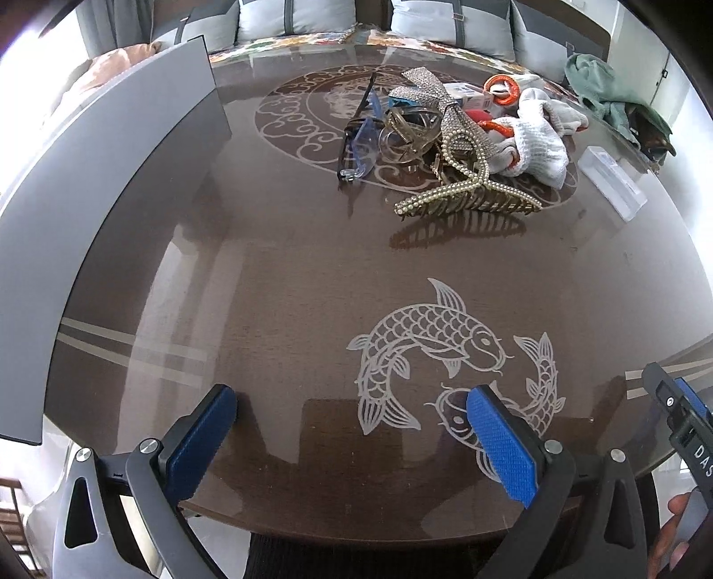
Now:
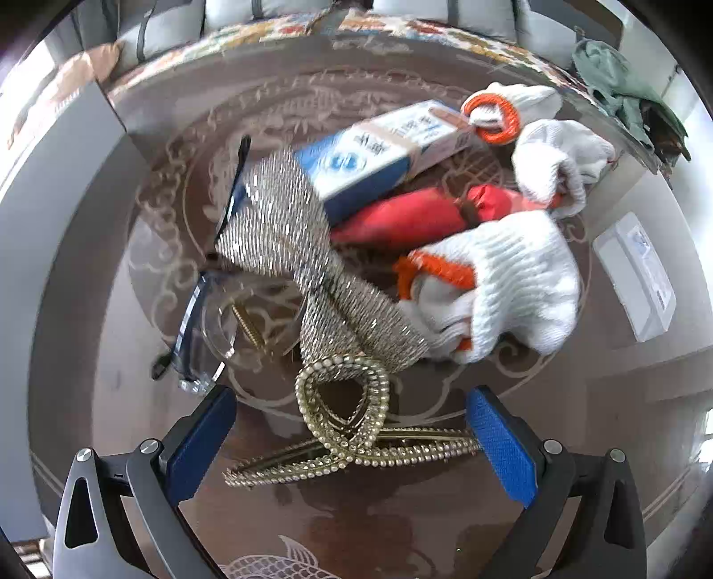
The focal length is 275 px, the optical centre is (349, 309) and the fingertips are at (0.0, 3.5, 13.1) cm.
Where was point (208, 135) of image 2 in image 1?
[312, 86]
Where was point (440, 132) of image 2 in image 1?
[474, 93]
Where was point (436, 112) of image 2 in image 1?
[469, 87]
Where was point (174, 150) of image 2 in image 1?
[283, 91]
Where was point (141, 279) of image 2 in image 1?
[281, 141]
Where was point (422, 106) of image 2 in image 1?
[460, 83]
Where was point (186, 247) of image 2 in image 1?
[322, 127]
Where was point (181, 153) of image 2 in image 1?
[291, 93]
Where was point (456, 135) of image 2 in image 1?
[483, 97]
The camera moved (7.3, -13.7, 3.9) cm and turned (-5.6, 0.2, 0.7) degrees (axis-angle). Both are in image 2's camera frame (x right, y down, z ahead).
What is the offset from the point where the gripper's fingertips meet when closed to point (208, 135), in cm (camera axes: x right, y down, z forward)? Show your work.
Match in image 1: (312, 86)
Lens distortion: too large to triangulate
Estimated depth ≈ 17.8 cm
Right of the camera ≈ -12.0 cm
Down from the camera ≈ -15.0 cm
Offset = (right, down, depth) - fingertips = (-12.0, -15.0, 17.8) - (0.0, 3.5, 13.1) = (-12.0, -18.5, 4.7) cm
Would closing now pinch that exact spot? no
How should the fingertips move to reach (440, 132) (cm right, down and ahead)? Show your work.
Match in image 1: (474, 93)
Lens distortion: too large to triangulate
Estimated depth ≈ 13.7 cm
Right of the camera ≈ 5.6 cm
Down from the camera ≈ -11.0 cm
Offset = (right, down, depth) - fingertips = (5.6, -11.0, 13.7) - (0.0, 3.5, 13.1) = (5.6, -14.5, 0.6) cm
Would closing now pinch that exact spot? no
